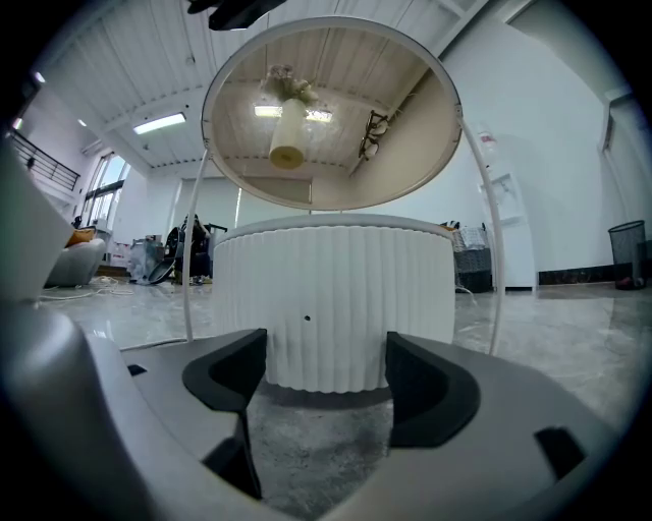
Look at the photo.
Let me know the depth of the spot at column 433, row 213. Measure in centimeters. That's 157.7 centimeters.
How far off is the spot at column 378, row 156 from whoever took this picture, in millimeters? Close to 355 millimeters.
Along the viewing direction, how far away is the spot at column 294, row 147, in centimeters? About 32.6 centimeters.
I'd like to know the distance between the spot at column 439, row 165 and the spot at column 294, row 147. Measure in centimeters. I get 38.0 centimeters.
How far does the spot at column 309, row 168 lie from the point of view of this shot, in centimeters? 41.4 centimeters or so.
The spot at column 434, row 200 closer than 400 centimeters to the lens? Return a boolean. True
